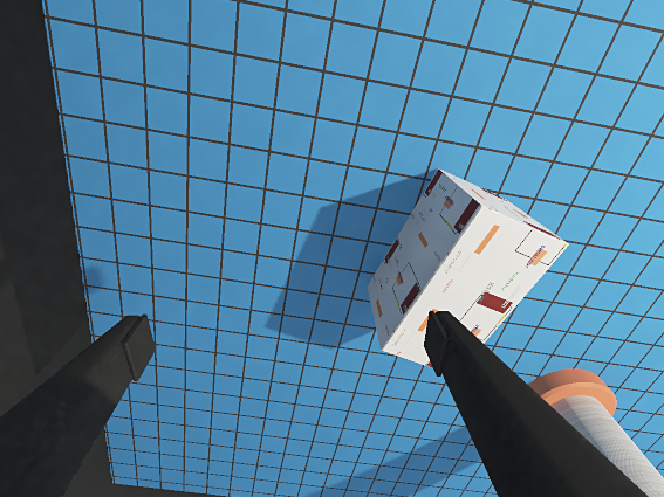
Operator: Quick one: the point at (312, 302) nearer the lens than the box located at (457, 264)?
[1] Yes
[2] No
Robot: 2
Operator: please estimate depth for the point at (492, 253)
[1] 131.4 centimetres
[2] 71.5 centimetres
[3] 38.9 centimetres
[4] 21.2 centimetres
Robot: 4
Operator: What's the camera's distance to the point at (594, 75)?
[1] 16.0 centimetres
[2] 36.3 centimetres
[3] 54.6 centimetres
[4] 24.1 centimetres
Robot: 4
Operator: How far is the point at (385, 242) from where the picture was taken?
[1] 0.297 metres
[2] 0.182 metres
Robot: 1
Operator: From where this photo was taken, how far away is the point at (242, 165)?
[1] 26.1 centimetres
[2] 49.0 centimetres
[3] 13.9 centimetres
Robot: 1
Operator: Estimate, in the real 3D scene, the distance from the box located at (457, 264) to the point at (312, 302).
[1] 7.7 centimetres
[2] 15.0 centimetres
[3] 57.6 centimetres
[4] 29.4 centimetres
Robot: 2
